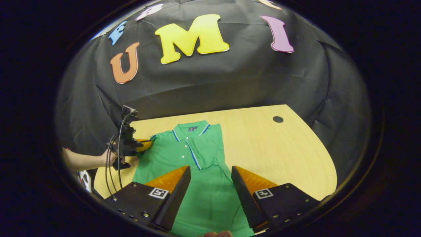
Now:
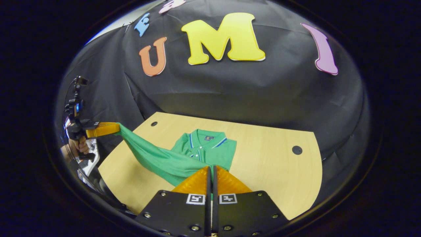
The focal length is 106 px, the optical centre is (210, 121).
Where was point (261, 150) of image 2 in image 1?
[246, 126]
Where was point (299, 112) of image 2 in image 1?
[268, 89]
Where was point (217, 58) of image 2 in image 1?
[188, 54]
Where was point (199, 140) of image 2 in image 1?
[184, 133]
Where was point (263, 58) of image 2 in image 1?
[228, 48]
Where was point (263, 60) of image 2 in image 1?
[228, 50]
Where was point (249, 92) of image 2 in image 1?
[219, 80]
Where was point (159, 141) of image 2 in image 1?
hidden
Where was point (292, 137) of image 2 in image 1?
[269, 111]
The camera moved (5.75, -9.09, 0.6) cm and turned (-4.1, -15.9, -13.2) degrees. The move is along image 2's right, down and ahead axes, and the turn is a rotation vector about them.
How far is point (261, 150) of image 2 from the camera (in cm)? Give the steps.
In image 1: (246, 126)
Lens distortion: too large to triangulate
Estimated depth ≈ 38.7 cm
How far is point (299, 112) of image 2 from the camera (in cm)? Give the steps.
In image 1: (268, 89)
Lens distortion: too large to triangulate
Estimated depth ≈ 37.1 cm
